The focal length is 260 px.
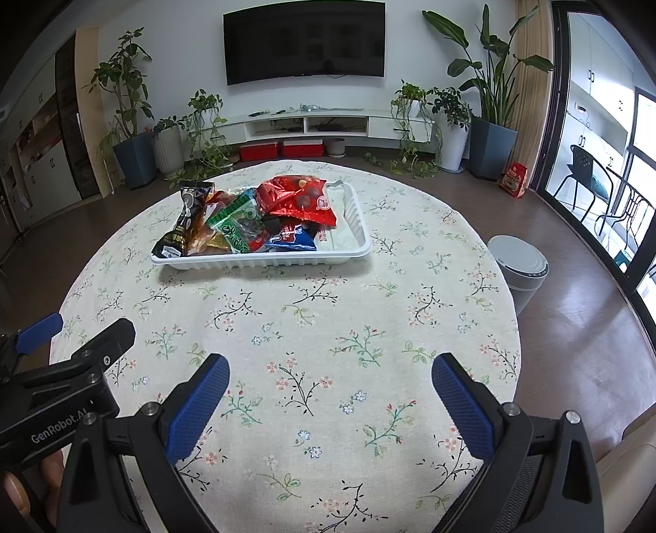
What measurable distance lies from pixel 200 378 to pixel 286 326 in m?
0.156

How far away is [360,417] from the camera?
16.3 cm

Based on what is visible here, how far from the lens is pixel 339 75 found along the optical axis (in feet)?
5.615

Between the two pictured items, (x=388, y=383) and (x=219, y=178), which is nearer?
(x=388, y=383)

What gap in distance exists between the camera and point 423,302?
24.7cm

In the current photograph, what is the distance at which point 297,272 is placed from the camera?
0.939ft

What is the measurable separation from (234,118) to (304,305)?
2204mm

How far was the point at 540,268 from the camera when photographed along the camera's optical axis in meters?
0.544

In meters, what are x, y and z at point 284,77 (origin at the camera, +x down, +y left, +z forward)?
(-1.622, 0.370, 1.715)

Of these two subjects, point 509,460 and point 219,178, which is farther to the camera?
point 219,178

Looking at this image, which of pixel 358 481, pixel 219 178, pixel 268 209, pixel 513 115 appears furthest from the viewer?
pixel 513 115

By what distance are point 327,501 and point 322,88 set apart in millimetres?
2382

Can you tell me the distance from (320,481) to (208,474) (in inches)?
3.22

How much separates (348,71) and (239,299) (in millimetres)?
2197

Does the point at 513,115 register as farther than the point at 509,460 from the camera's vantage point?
Yes

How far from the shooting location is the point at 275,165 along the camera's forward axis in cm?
54.5

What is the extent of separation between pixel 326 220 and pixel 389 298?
11.6 cm

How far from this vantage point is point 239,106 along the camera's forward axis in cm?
185.3

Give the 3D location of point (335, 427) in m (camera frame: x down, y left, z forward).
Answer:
(0.115, -0.005, 0.158)

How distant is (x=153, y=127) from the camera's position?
1.694m

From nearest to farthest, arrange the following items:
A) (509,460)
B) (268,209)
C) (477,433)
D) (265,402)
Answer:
1. (509,460)
2. (477,433)
3. (265,402)
4. (268,209)

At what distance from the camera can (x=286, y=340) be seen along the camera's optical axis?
0.219 metres

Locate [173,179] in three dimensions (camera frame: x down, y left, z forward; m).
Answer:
(-0.806, 1.383, 1.888)
